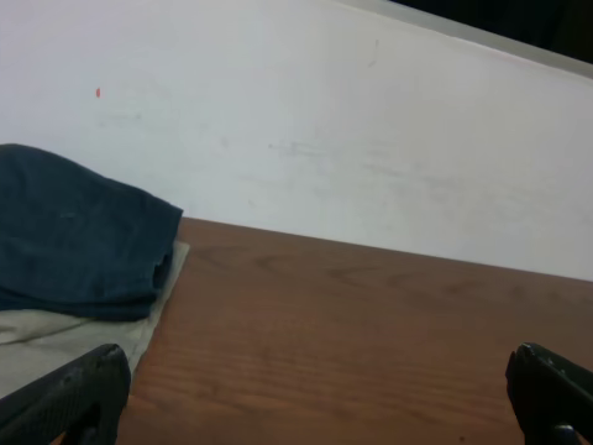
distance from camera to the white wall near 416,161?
62.1 centimetres
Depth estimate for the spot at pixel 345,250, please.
66.9 centimetres
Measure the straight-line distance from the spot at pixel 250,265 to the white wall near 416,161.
30.2 centimetres
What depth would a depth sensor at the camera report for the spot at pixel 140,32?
52.7 centimetres
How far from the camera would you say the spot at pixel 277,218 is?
65.9 centimetres
